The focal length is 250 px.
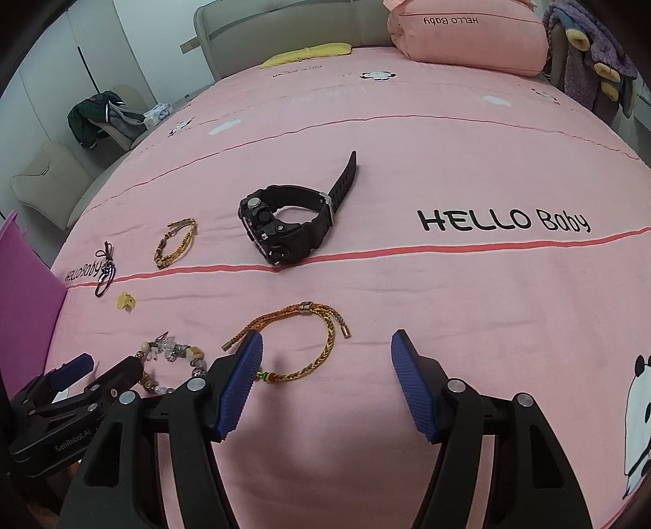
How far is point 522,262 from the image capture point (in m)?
0.14

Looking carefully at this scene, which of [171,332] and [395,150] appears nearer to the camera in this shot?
[171,332]

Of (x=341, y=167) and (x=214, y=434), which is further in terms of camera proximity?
(x=341, y=167)

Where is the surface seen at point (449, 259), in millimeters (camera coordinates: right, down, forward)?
(81, -12, 153)

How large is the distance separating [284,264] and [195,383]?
4.63 inches

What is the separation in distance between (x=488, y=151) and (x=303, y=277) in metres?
0.26

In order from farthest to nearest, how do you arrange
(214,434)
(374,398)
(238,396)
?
(374,398)
(238,396)
(214,434)

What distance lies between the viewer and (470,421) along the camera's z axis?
0.182 feet

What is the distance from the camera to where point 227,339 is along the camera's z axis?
0.15 meters

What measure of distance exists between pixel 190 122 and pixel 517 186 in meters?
0.80

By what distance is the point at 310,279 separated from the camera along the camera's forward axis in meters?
0.17

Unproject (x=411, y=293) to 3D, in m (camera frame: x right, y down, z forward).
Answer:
(0.051, 0.010, 0.145)

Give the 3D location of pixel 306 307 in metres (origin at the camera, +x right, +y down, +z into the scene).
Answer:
(-0.013, 0.018, 0.153)

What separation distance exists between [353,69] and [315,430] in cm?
85.3

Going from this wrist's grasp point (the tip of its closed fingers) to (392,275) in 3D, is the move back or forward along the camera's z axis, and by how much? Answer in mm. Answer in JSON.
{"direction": "forward", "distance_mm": 26}

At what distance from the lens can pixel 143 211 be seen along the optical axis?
0.29 m

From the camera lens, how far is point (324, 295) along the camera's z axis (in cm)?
15.7

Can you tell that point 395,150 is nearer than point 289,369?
No

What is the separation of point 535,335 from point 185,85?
2201mm

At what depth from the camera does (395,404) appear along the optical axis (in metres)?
0.11

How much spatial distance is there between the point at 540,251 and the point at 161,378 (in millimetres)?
299

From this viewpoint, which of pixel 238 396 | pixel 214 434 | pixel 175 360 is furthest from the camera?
pixel 175 360

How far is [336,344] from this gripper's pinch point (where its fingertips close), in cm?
0.8

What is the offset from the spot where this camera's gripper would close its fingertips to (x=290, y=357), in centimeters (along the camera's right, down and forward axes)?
(-2.2, 0.9, 0.8)

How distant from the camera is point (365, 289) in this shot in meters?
0.15

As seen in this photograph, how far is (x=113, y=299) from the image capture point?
0.658ft

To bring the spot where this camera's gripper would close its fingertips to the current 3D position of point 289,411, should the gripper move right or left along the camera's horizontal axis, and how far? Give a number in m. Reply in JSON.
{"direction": "left", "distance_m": 0.021}
